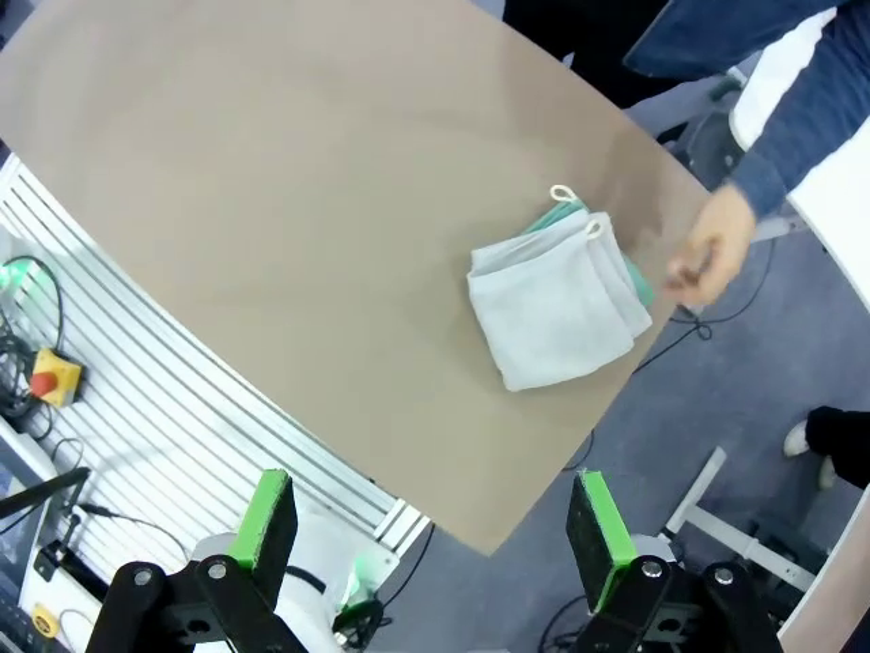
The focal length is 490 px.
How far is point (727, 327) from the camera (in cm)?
158.9
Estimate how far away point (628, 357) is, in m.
0.614
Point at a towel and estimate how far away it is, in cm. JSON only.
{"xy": [560, 312], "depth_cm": 55.5}
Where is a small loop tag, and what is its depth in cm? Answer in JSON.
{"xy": [560, 193], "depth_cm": 60.6}
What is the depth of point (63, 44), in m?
0.537
